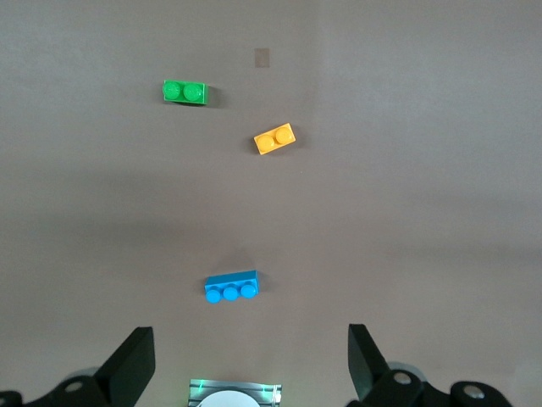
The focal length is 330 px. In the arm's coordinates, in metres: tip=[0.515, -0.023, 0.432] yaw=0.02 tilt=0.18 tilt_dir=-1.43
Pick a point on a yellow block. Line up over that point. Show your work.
Yellow block: at (275, 138)
Going straight down, the gripper lands at: (262, 178)
Gap right in the image: about 0.023 m
Gap up in the image: about 0.072 m
Image right, in the arm's axes = (cos(yaw), sin(yaw)) = (cos(0.02), sin(0.02)) = (1.000, 0.020)
Image up, in the arm's axes = (-sin(yaw), cos(yaw)) = (-0.020, 1.000)
Move = gap right * image right + gap up * image up = 0.023 * (1.000, 0.020) + 0.072 * (-0.020, 1.000) = (0.022, 0.072) m
New position = tip + move = (0.515, -0.023) + (0.022, 0.072) = (0.537, 0.049) m
Distance to move = sqrt(0.022^2 + 0.072^2) = 0.075 m
Lined up before moving (within 0.02 m)? 0.075 >= 0.02, so no
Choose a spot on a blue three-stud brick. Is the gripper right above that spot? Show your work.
Blue three-stud brick: at (230, 287)
Going straight down, the gripper lands at: (262, 178)
Gap right in the image: about -0.061 m
Gap up in the image: about -0.190 m
Image right, in the arm's axes = (cos(yaw), sin(yaw)) = (cos(0.02), sin(0.02)) = (1.000, 0.020)
Image up, in the arm's axes = (-sin(yaw), cos(yaw)) = (-0.020, 1.000)
Move = gap right * image right + gap up * image up = -0.061 * (1.000, 0.020) + (-0.190) * (-0.020, 1.000) = (-0.057, -0.191) m
New position = tip + move = (0.515, -0.023) + (-0.057, -0.191) = (0.458, -0.214) m
Distance to move = sqrt((-0.057)^2 + (-0.191)^2) = 0.199 m
Lined up (within 0.02 m)? 0.199 >= 0.02, so no
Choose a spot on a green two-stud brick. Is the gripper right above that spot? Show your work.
Green two-stud brick: at (185, 90)
Going straight down, the gripper lands at: (262, 178)
Gap right in the image: about -0.114 m
Gap up in the image: about 0.147 m
Image right, in the arm's axes = (cos(yaw), sin(yaw)) = (cos(0.02), sin(0.02)) = (1.000, 0.020)
Image up, in the arm's axes = (-sin(yaw), cos(yaw)) = (-0.020, 1.000)
Move = gap right * image right + gap up * image up = -0.114 * (1.000, 0.020) + 0.147 * (-0.020, 1.000) = (-0.117, 0.145) m
New position = tip + move = (0.515, -0.023) + (-0.117, 0.145) = (0.398, 0.122) m
Distance to move = sqrt((-0.117)^2 + 0.145^2) = 0.186 m
Lined up (within 0.02 m)? 0.186 >= 0.02, so no
